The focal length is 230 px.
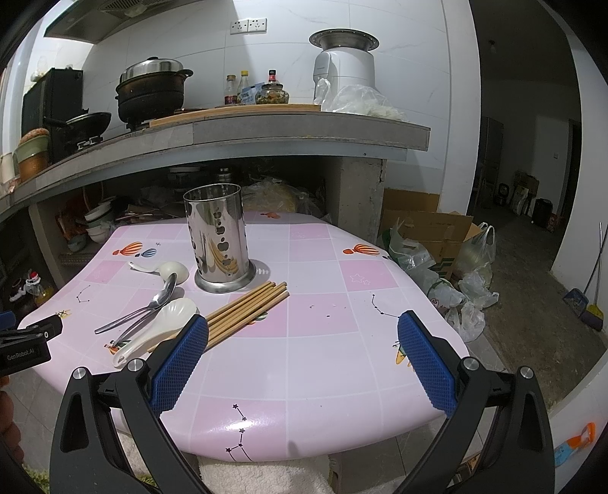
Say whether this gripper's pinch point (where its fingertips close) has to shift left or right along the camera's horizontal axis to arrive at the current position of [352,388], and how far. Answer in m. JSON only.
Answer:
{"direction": "right", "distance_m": 0.057}

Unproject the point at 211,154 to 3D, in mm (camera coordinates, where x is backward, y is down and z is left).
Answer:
(-547, -257, 238)

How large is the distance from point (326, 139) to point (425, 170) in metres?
0.93

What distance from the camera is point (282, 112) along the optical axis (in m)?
0.48

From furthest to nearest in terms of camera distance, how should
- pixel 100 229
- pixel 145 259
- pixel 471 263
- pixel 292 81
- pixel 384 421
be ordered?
pixel 471 263 > pixel 292 81 > pixel 100 229 > pixel 145 259 > pixel 384 421

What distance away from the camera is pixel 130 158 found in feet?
1.59

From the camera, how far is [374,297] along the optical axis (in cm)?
38.4

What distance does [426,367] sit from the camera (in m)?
0.08

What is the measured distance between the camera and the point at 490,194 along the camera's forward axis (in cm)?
292.2

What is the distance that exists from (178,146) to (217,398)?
0.56 meters

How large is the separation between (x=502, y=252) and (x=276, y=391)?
239.1 cm

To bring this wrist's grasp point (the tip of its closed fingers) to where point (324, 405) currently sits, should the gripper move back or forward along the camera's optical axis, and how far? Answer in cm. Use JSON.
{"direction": "forward", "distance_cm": 8.3}

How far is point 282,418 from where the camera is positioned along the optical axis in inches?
7.77

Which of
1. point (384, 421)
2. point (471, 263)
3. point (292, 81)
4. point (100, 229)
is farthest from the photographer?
point (471, 263)

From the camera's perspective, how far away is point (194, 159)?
554mm

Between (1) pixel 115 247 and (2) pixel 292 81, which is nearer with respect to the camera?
(1) pixel 115 247

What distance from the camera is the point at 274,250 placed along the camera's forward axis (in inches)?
20.68

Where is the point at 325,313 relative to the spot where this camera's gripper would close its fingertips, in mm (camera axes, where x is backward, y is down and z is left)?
(-223, 59, -36)

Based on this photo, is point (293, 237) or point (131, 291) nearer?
point (131, 291)

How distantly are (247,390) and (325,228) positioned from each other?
467 millimetres

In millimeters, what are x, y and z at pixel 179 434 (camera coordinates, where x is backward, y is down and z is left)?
(-163, 194, 129)

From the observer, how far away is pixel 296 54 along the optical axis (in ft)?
2.67

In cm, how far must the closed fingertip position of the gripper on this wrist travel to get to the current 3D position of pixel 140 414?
9.9

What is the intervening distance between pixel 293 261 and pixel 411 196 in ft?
3.28

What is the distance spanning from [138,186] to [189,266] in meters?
0.89

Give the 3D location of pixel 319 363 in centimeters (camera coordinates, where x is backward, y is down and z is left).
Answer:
(-26.7, 14.0, -2.3)

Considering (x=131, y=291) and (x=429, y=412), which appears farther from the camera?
(x=131, y=291)
